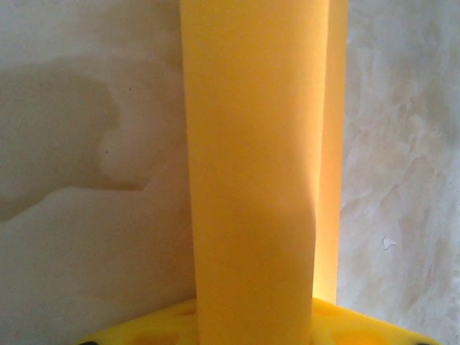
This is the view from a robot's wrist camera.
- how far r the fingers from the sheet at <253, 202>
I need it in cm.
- 5.1 centimeters
